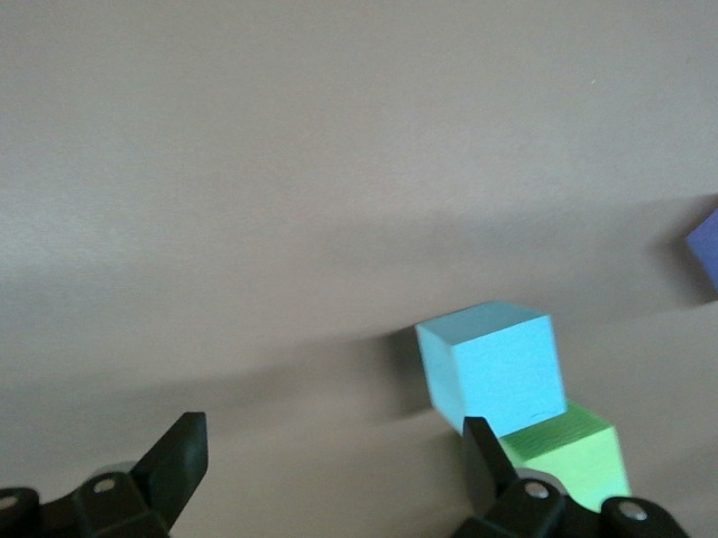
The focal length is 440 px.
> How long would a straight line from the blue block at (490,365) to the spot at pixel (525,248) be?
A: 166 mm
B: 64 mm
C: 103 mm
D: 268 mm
C
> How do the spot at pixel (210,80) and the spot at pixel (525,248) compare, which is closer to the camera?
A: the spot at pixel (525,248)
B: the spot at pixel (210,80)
B
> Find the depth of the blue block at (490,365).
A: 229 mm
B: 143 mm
A
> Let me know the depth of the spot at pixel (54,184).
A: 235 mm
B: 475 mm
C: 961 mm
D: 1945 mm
A
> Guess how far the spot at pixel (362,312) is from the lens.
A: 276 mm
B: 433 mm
A
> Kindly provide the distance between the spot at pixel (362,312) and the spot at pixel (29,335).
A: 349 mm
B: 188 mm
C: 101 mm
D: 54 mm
B
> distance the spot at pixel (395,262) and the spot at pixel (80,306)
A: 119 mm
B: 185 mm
B
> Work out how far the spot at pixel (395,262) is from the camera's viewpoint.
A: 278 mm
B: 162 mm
A
